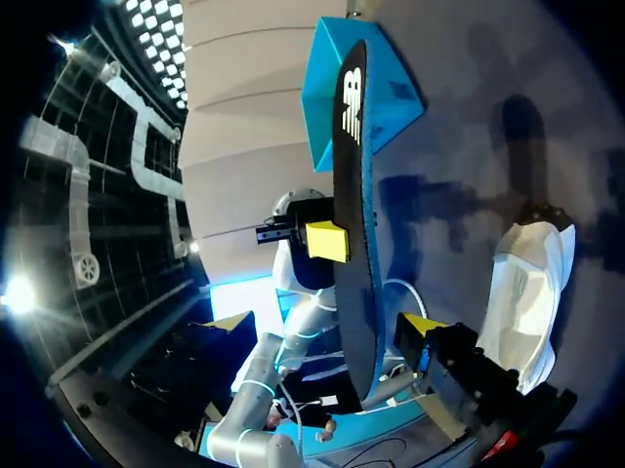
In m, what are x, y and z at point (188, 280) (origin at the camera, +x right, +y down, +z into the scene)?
(-4.476, 1.322, 5.517)

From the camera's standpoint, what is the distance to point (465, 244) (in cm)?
28.2

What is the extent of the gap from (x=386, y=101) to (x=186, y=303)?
694.9 centimetres

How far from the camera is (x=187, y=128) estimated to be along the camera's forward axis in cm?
145.1

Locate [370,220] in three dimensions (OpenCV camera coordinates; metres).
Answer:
(0.021, -0.009, 0.097)

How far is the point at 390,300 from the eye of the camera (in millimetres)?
595

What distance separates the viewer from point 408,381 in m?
1.19

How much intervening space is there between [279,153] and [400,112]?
1509 millimetres

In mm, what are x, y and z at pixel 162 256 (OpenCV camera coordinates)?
(-4601, 483, 4409)

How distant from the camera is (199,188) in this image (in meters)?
1.52

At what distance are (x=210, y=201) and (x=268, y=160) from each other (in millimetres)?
624

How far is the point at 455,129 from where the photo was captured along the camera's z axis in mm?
239

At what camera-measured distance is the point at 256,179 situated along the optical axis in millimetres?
1632

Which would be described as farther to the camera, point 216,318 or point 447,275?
point 216,318

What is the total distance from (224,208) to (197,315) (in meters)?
5.78

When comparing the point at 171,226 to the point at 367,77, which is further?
the point at 171,226

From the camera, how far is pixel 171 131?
4211 millimetres

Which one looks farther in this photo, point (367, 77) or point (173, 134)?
point (173, 134)

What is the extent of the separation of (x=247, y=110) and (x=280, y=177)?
0.82 m

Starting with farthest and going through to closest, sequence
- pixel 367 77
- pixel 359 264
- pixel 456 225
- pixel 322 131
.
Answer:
pixel 322 131
pixel 456 225
pixel 359 264
pixel 367 77

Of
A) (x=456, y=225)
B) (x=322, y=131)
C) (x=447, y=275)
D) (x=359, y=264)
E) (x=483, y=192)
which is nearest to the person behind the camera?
(x=359, y=264)

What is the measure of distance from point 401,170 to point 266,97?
1974 mm

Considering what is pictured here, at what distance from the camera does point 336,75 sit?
48.6 cm
